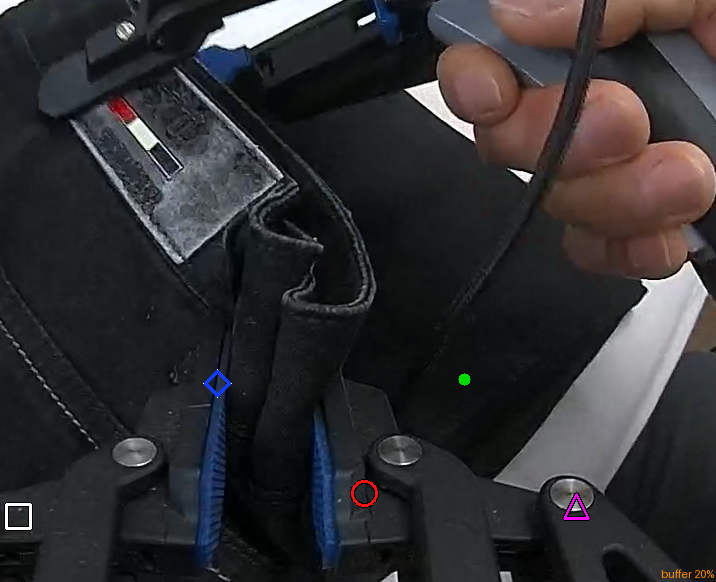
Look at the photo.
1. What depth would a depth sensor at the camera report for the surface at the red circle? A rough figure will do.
~8 centimetres.
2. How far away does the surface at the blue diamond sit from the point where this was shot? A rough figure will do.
~10 centimetres.
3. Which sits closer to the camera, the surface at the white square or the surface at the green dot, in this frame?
The surface at the white square.
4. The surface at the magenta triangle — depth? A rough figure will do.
~7 centimetres.
